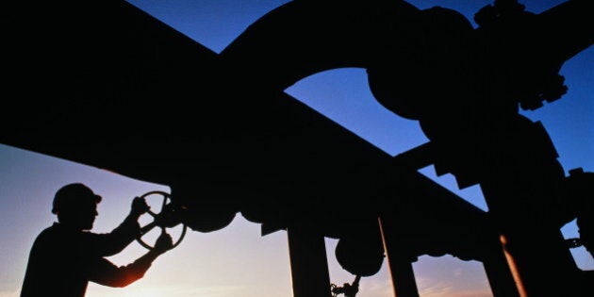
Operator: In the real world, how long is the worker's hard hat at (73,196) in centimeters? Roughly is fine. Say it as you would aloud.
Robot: Twenty-nine centimetres
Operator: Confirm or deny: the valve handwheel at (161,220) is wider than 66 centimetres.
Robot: No
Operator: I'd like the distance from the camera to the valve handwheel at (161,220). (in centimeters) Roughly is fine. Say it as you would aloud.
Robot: Two hundred three centimetres
